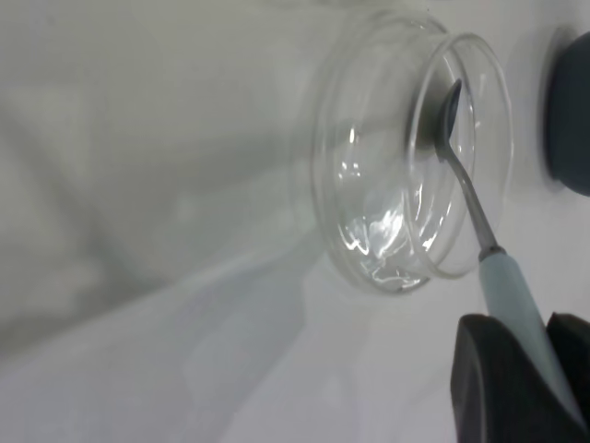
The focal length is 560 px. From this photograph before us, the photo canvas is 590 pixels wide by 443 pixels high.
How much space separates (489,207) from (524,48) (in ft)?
0.259

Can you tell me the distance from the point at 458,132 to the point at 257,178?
0.113 m

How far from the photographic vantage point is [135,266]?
11.8cm

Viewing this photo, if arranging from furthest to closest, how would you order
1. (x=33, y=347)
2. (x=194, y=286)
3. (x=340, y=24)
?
(x=340, y=24) → (x=194, y=286) → (x=33, y=347)

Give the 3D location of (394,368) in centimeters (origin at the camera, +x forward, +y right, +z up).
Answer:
(20.8, 3.4, -5.2)

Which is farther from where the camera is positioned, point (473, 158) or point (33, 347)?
point (473, 158)

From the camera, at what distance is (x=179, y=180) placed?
0.406 ft

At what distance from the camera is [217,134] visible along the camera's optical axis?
131mm

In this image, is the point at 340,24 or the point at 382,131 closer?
the point at 340,24

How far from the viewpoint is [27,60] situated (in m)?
0.097

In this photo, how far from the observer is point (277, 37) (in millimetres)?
142

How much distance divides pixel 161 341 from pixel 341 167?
74mm

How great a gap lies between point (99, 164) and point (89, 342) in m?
0.035

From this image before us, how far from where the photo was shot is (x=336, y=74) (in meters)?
0.161

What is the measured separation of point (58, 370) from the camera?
0.354 feet

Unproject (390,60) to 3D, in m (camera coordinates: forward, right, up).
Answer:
(0.181, 0.028, 0.054)

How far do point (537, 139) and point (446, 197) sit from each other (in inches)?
4.13

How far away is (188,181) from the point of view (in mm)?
126

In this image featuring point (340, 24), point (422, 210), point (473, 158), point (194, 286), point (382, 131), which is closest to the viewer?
point (194, 286)

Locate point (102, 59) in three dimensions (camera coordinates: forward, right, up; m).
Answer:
(0.108, -0.037, 0.032)

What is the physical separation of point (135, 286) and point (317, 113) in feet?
0.230

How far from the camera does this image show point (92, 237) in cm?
11.0

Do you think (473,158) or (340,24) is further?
(473,158)
